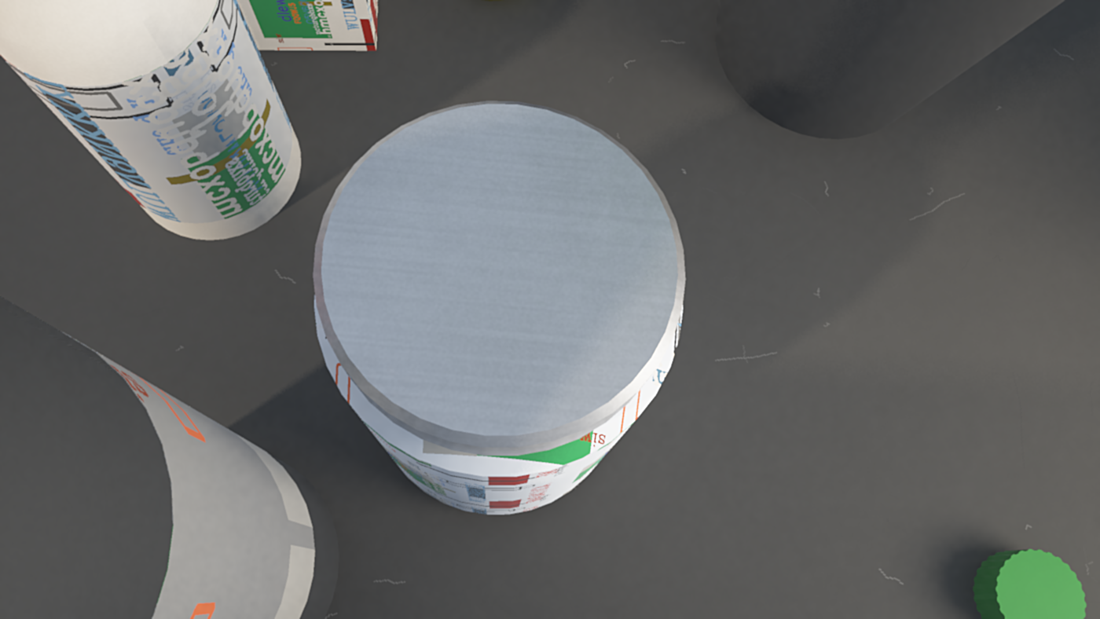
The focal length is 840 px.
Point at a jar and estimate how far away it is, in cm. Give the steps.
Pixel: (498, 299)
Opposite edges: (361, 157), (629, 425)
Apparent span = sqrt((629 - 361)^2 + (425 - 157)^2) = 379 px
Physical span ≈ 8.1 cm
Distance from the camera = focal length * physical span / apparent span = 840 * 8.1 / 379 = 18.0 cm
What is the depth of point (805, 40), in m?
0.28
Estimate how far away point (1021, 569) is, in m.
0.27
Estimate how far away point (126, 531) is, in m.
0.12
